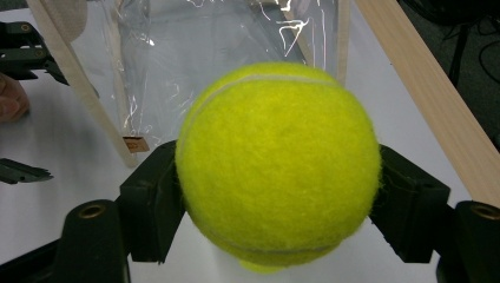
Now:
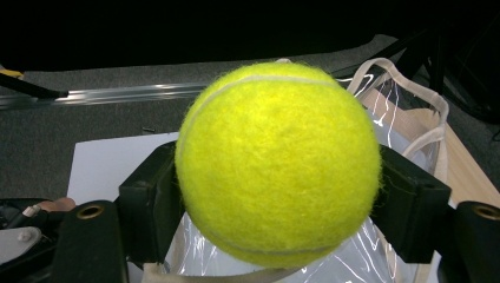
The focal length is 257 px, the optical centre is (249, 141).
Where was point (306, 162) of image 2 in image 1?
moved
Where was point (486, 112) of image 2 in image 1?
[440, 14]
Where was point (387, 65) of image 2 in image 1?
out of view
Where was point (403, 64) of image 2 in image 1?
out of view
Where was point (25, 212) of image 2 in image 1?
out of view
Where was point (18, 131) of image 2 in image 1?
out of view
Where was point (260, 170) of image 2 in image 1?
moved
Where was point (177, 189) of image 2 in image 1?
on the gripper
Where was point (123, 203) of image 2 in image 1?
on the gripper
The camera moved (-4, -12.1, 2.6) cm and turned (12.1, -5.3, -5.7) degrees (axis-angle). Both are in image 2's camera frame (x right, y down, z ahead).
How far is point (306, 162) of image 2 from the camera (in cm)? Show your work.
Match in image 1: it moved, so can't triangulate
Estimated depth ≈ 6.4 cm
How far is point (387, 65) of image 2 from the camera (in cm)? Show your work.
Match in image 1: out of view, so can't triangulate
Estimated depth ≈ 32.2 cm
